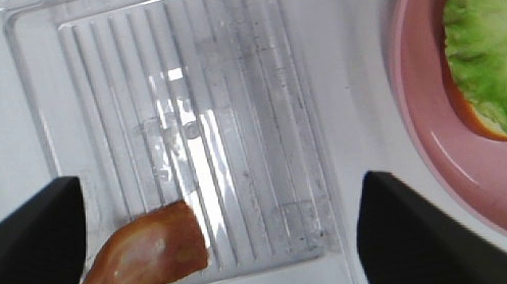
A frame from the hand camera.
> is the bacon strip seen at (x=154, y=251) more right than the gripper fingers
no
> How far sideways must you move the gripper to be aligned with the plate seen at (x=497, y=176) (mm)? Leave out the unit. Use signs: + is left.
-158
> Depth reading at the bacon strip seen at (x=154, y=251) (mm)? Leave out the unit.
297
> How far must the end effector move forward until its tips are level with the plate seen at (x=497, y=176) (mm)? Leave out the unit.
143
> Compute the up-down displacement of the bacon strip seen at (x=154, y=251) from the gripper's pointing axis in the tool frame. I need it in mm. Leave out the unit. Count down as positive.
129
